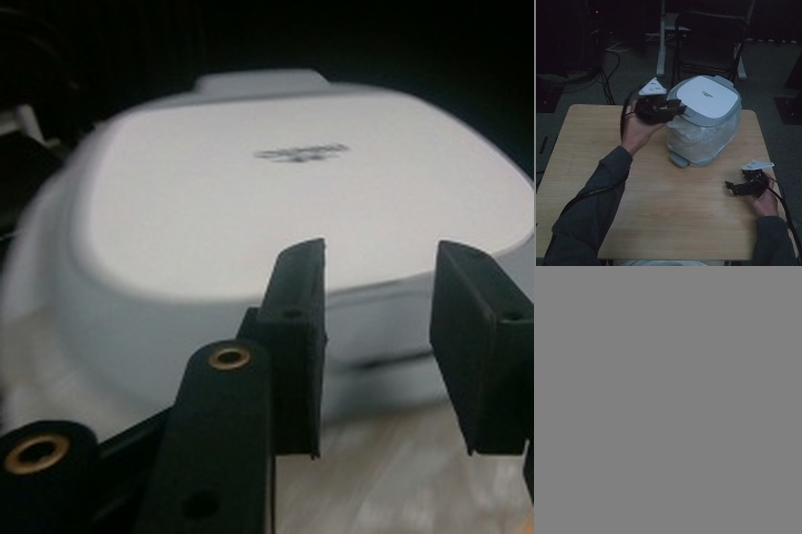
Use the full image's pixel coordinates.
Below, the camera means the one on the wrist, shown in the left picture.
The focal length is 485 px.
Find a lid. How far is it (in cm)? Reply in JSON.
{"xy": [310, 190], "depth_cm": 17.5}
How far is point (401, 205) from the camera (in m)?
0.171
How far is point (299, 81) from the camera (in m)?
0.263
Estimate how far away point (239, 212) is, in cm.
16.4
